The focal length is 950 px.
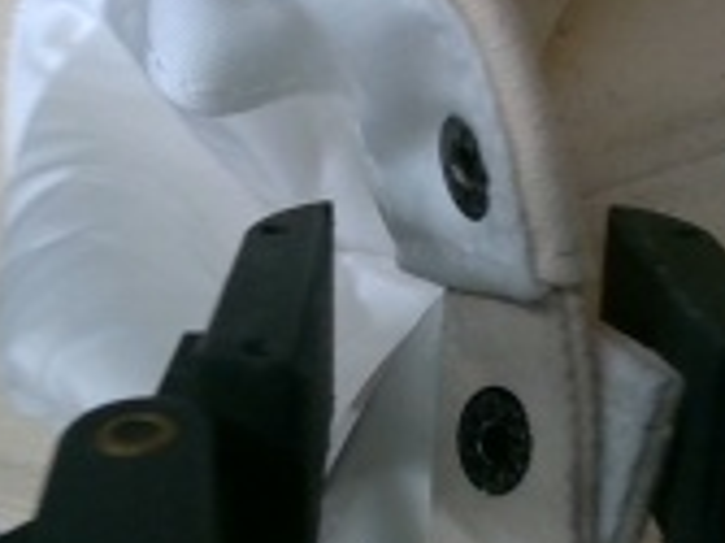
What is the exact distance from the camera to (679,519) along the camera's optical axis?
0.258 feet

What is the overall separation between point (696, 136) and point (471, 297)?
5.3cm

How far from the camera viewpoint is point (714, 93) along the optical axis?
0.395ft

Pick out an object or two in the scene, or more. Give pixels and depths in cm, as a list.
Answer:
- snap strap [518,419]: 7.7 cm

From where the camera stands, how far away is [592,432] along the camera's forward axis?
7.5cm

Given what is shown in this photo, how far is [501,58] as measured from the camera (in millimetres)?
72

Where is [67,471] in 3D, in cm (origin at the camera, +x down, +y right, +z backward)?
(1.4, -2.0, -6.7)

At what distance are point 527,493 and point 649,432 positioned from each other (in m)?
0.011

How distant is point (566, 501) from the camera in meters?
0.074

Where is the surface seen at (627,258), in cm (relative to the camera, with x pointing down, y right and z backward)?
(-0.1, 2.6, -9.3)

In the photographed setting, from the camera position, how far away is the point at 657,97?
0.113 m

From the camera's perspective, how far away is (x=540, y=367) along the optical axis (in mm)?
76

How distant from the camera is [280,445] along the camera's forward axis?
0.247ft

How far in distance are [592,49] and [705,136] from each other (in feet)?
0.079
